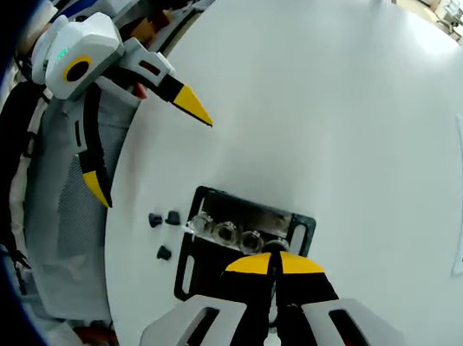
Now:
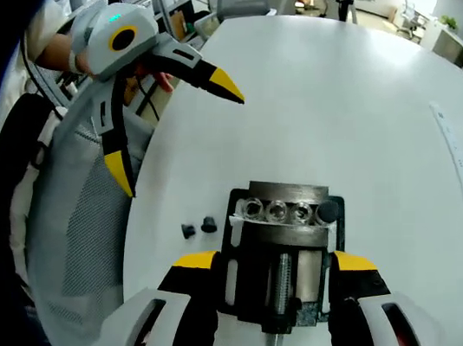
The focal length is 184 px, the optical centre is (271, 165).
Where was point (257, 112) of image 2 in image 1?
[246, 95]
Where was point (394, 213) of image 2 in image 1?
[370, 248]
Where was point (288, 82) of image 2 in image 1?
[292, 61]
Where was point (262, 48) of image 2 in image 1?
[274, 14]
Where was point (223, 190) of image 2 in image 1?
[192, 184]
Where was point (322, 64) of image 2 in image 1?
[340, 43]
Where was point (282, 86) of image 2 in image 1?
[283, 64]
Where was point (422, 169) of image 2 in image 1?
[423, 203]
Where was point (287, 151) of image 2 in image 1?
[267, 152]
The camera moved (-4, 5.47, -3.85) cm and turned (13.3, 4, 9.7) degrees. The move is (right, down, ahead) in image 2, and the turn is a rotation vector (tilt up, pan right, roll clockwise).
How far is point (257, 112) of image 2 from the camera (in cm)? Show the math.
Same point in image 1: (246, 95)
Lens distortion: too large to triangulate
Depth by eye ≈ 28.5 cm
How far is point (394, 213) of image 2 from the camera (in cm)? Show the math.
Same point in image 1: (370, 248)
Lens distortion: too large to triangulate
Depth by eye ≈ 20.3 cm
